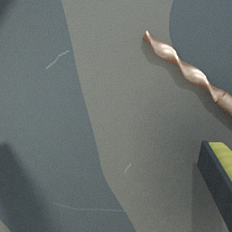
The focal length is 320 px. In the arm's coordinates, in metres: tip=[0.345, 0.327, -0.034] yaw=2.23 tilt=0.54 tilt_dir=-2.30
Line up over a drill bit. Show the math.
Drill bit: at (222, 98)
Where the gripper would land: (90, 150)
Gap right in the image ≈ 0.039 m
Gap up in the image ≈ 0.016 m
Image right, in the arm's axes = (cos(yaw), sin(yaw)) = (cos(2.23), sin(2.23)) = (-0.612, 0.790)
Image up, in the arm's axes = (-sin(yaw), cos(yaw)) = (-0.790, -0.612)
Move = gap right × image right + gap up × image up = 0.039 × (-0.612, 0.790) + 0.016 × (-0.790, -0.612) = (-0.037, 0.021) m
Goal = tip + move = (0.345, 0.327) + (-0.037, 0.021) = (0.308, 0.348) m
Distance to move = √((-0.037)² + 0.021²) = 0.043 m
Lined up before the move (within 0.02 m)? 0.043 ≥ 0.02, so no
